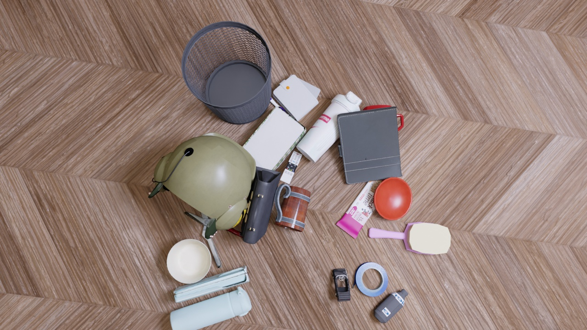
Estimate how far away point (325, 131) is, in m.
1.15
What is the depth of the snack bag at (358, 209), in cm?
121.2
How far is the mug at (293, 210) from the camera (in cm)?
115.3
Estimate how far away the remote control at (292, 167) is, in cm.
118.5
